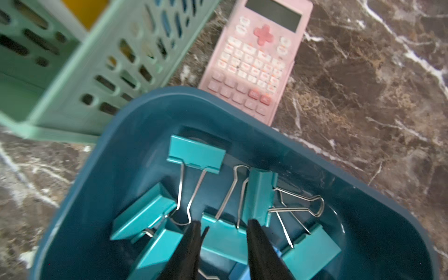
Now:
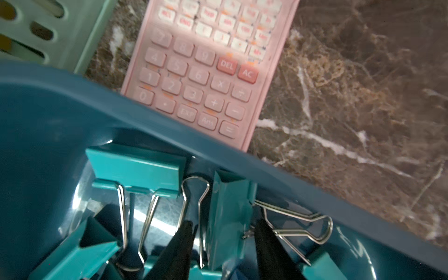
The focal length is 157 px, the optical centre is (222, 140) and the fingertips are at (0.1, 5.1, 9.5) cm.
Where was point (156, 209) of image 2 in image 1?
[202, 181]
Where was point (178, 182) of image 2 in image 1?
[220, 163]
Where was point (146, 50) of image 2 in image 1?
[209, 82]
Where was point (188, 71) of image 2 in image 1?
[232, 95]
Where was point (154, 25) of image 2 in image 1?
[214, 69]
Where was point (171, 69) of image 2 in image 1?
[222, 93]
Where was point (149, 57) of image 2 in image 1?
[210, 86]
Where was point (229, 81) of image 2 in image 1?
[255, 102]
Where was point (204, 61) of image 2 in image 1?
[241, 90]
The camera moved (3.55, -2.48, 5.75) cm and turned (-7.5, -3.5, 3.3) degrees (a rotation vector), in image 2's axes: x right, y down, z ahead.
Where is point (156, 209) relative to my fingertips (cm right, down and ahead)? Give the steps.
Same point in image 1: (202, 181)
Lens distortion: small
With the camera's turn undone = (202, 181) rotated by (7.5, 3.5, -3.3) degrees = (214, 160)
Disparity in x = 214 - 156 = 58 px
Pixels from centre = 214 - 222 = -8 px
Depth = (focal length * move right - pixels from centre * move ahead) / disparity = (157 * 3.55 - (-8) * 5.75) / 58 = (557.35 - (-46)) / 58 = 603.35 / 58 = 10.4 cm
Right of the camera ~ -4.4 cm
Down from the camera ~ 4.3 cm
Offset = (right, down, depth) - fingertips = (-4.4, 4.3, 10.4) - (0.1, 5.1, 9.5) = (-4.5, -0.8, 0.9) cm
Is that point where the fingertips would close? maybe
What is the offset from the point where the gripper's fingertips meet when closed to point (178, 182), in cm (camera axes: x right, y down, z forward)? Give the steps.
Same point in image 1: (220, 163)
Lens distortion: small
With the camera's turn undone = (220, 163) rotated by (7.5, 3.5, -3.3) degrees = (230, 142)
Disparity in x = 230 - 178 = 52 px
Pixels from centre = 230 - 222 = 8 px
Depth = (focal length * move right - pixels from centre * move ahead) / disparity = (157 * 3.55 - 8 * 5.75) / 52 = (557.35 - 46) / 52 = 511.35 / 52 = 9.8 cm
Right of the camera = (x - centre x) * depth / focal length = (178 - 222) * 9.8 / 157 = -2.7 cm
Down from the camera = (y - centre y) * depth / focal length = (182 - 140) * 9.8 / 157 = 2.6 cm
Offset = (right, down, depth) - fingertips = (-2.7, 2.6, 9.8) - (0.1, 5.1, 9.5) = (-2.8, -2.5, 0.3) cm
Is that point where the fingertips would close? no
